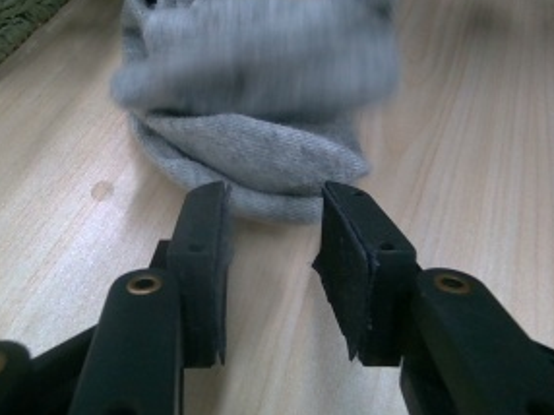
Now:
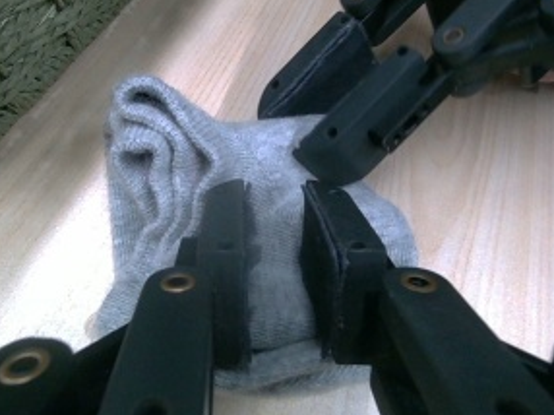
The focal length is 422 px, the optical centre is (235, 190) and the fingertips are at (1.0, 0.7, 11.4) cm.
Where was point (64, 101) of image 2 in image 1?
[74, 20]
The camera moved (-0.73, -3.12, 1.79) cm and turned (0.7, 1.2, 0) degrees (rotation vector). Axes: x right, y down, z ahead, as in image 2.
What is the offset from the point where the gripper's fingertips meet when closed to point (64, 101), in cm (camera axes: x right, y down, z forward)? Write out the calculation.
Same point in image 1: (74, 20)
Lens distortion: small
With the camera's turn undone = (74, 20) rotated by (-0.7, -1.2, 0) degrees = (65, 25)
Parallax in y = 25 − 101 = -76 px
Pixels from centre = 25 − 190 = -165 px
Depth = (focal length × move down − pixels from centre × move ahead) ÷ parallax = (422 × (-3.12) − (-165) × 1.79) ÷ (-76) = (-1316.64 − (-295.35)) ÷ (-76) = -1021.29 ÷ (-76) = 13.4 cm
Right of the camera = (x − centre x) × depth ÷ focal length = (64 − 235) × 13.4 ÷ 422 = -5.4 cm
Down from the camera = (y − centre y) × depth ÷ focal length = (101 − 190) × 13.4 ÷ 422 = -2.8 cm
From the fingertips = (right, down, depth) − fingertips = (-5.4, -2.8, 13.4) − (1.0, 0.7, 11.4) = (-6.4, -3.5, 2.0) cm
If I closed now, would that point be between the fingertips? no
